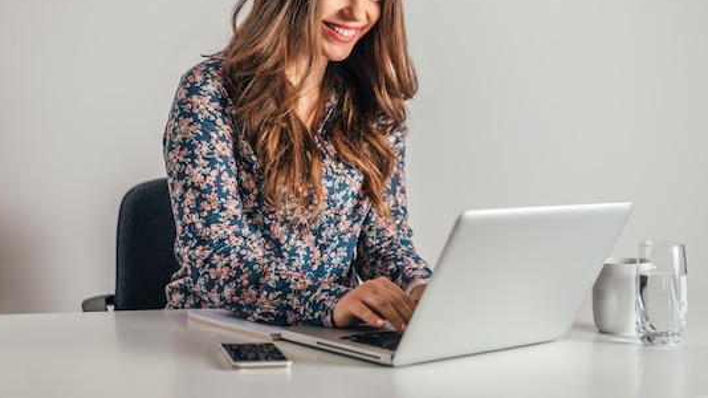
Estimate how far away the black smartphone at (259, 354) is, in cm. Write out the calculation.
Edges: (224, 356), (285, 355)
Actual size across the view ≈ 8.3 cm
Size in pixels = √((285 − 224)² + (356 − 355)²) = 61 px
Focal length ≈ 1010 px
Depth = focal length × actual size / size in pixels = 1010 × 8.3 / 61 = 137.4 cm
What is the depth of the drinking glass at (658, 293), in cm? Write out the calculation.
Edges: (662, 242), (661, 345)
Actual size across the view ≈ 15.3 cm
Size in pixels = √((662 − 661)² + (345 − 242)²) = 103 px
Depth = focal length × actual size / size in pixels = 1010 × 15.3 / 103 = 150.0 cm
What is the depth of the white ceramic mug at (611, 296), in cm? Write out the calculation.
Edges: (614, 257), (613, 335)
Actual size across the view ≈ 12.4 cm
Size in pixels = √((614 − 613)² + (335 − 257)²) = 78 px
Depth = focal length × actual size / size in pixels = 1010 × 12.4 / 78 = 160.6 cm
